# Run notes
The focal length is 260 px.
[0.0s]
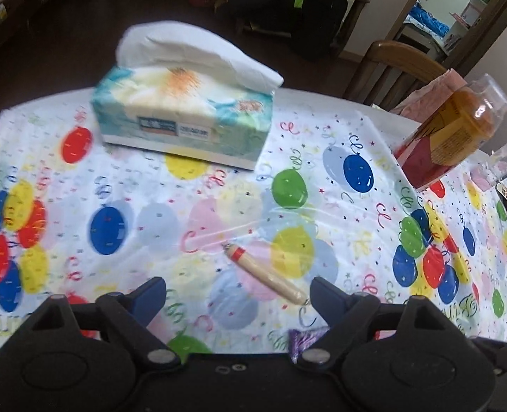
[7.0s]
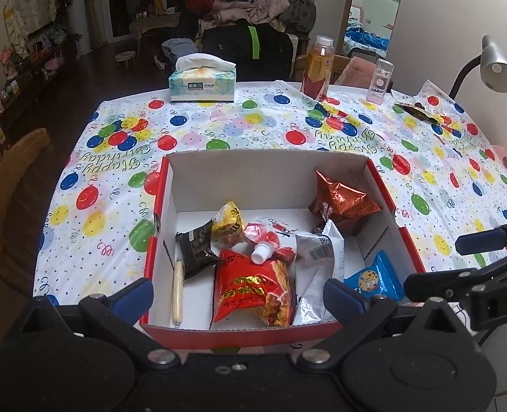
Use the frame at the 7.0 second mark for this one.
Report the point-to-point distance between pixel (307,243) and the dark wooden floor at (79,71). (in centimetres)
388.0

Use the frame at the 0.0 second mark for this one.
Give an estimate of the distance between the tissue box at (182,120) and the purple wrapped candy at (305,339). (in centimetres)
21.3

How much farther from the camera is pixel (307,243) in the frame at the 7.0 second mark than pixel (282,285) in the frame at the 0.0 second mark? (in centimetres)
5.1

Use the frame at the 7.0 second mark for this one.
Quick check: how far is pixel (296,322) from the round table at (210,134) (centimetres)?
40.0

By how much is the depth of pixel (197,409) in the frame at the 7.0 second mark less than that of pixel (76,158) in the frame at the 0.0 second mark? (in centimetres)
18.7

